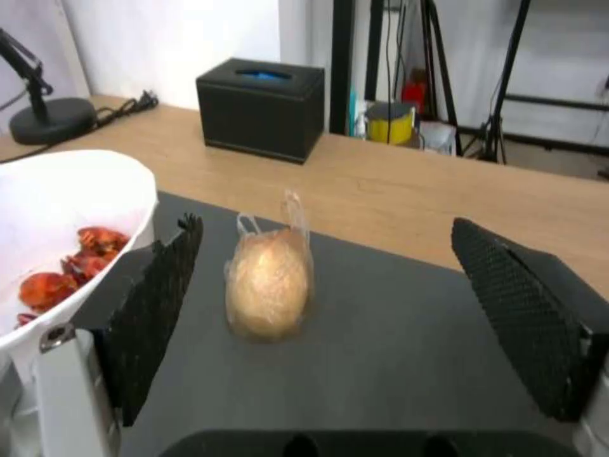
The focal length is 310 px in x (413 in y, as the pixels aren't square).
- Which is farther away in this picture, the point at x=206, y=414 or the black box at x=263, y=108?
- The black box at x=263, y=108
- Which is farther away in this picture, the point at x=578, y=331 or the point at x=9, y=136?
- The point at x=9, y=136
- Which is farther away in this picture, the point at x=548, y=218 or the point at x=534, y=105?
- The point at x=534, y=105
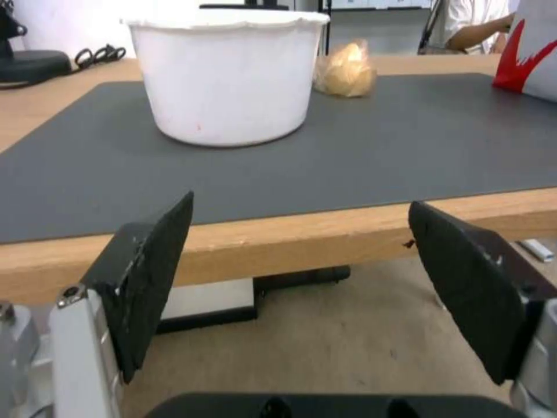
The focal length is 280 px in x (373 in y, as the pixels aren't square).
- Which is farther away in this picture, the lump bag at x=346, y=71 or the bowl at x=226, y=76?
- The lump bag
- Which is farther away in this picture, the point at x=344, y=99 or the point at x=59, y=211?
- The point at x=344, y=99
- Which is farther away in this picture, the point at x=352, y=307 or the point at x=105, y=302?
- The point at x=352, y=307
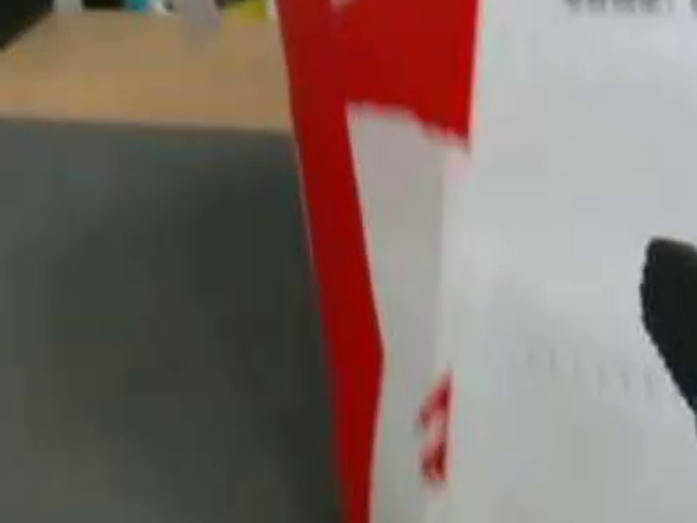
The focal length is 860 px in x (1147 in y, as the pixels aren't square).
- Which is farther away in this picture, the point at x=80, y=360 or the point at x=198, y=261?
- The point at x=198, y=261
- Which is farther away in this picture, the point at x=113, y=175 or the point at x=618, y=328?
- The point at x=113, y=175
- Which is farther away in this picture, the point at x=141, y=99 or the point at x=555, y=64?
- The point at x=141, y=99
